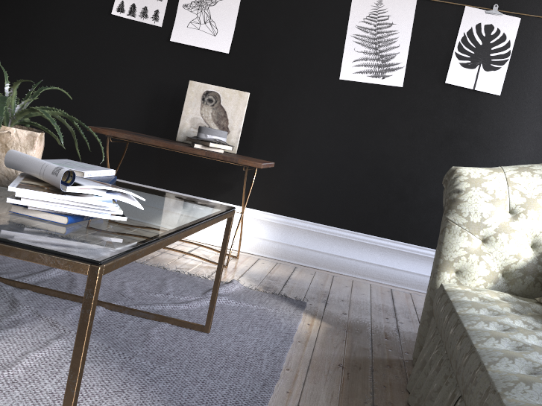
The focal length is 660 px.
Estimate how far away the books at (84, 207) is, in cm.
185.3
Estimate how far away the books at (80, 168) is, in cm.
265.8
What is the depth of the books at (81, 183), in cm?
190.6
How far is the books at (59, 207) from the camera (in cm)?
183.8
